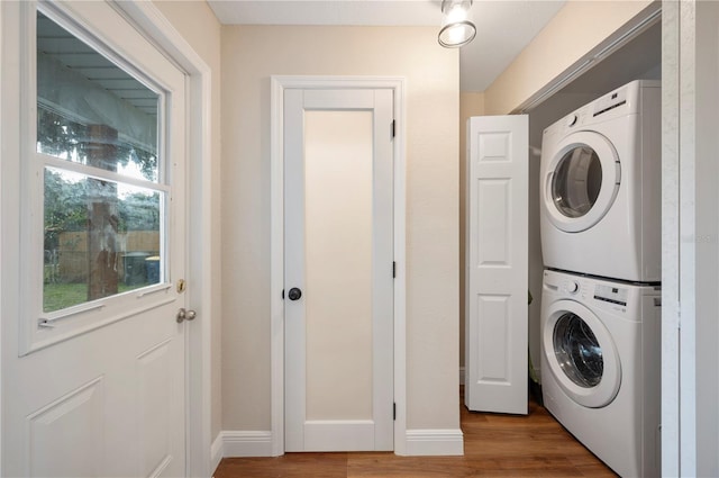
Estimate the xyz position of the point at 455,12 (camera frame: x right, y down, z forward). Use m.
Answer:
(0.44, -1.04, 1.33)

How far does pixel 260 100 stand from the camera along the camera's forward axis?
162 centimetres

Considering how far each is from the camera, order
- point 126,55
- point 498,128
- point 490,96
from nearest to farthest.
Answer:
point 126,55
point 498,128
point 490,96

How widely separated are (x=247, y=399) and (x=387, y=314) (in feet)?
3.04

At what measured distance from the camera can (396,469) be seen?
1.53 m

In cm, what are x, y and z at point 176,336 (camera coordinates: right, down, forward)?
(-84, 45, 133)

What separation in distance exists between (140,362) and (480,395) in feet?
6.64

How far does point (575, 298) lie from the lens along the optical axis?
5.57ft

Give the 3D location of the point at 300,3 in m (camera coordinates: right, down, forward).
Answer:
(-0.30, -1.21, 1.48)

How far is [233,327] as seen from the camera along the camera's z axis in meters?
1.64

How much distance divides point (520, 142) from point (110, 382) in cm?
244

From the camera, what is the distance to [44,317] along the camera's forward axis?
74 centimetres

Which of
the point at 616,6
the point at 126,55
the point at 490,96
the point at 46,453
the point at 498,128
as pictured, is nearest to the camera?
the point at 46,453

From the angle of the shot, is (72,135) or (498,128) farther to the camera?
(498,128)

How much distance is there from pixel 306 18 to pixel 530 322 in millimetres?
2727

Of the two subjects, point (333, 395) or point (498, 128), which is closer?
point (333, 395)

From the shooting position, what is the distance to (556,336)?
1904 millimetres

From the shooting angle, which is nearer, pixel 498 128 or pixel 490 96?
pixel 498 128

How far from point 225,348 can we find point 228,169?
1.01 meters

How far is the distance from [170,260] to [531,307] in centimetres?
262

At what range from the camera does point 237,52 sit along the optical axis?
1.62 meters

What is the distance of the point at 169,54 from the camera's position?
4.07ft

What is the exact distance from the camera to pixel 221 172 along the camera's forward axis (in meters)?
1.63
